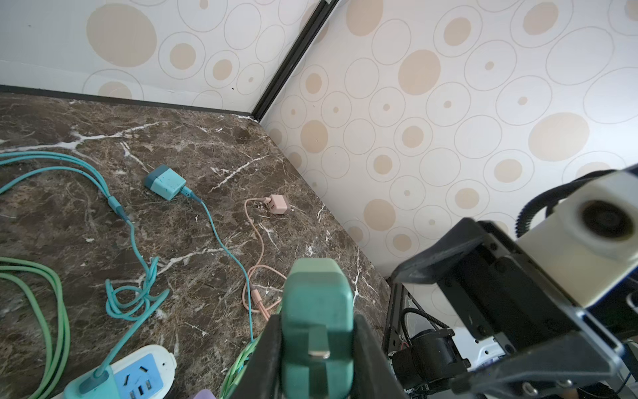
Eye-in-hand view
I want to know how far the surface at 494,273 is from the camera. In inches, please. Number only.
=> 6.7
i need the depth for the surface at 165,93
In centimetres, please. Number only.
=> 52.8
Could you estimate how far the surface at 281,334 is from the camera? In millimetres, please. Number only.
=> 82
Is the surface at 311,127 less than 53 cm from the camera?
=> no
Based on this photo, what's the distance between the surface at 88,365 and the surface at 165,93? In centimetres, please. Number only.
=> 51.3
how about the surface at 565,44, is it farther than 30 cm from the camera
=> yes
